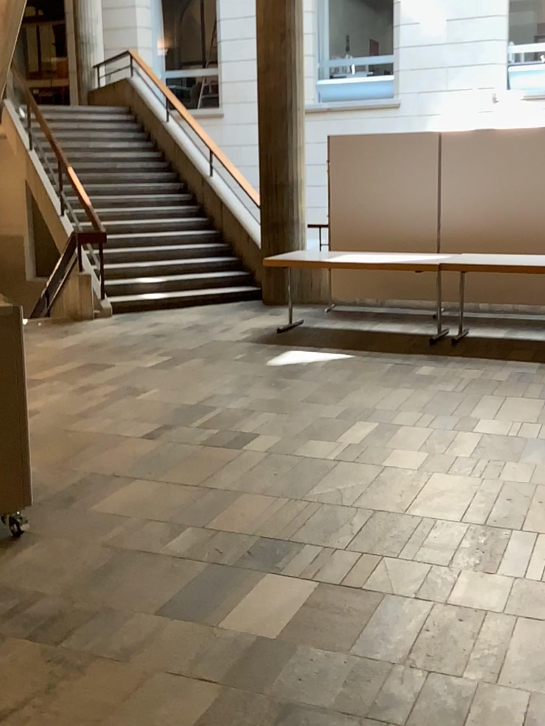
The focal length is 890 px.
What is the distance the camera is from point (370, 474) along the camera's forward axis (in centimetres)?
455

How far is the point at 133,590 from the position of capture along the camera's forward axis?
11.1 feet

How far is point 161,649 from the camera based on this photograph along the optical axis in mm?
2978

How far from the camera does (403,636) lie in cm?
302

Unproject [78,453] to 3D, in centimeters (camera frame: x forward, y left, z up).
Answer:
(498, 107, -50)

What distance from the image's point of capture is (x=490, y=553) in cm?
362

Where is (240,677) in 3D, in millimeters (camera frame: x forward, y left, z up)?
(2799, 95, -957)

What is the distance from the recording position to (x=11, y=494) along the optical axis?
13.0 feet

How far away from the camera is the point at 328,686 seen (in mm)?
2747

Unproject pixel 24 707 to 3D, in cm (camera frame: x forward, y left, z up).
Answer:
(269, 72, -100)

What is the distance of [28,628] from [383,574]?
1.31m

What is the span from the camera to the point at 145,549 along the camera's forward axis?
12.3 feet

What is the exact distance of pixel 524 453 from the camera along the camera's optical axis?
4.73 meters
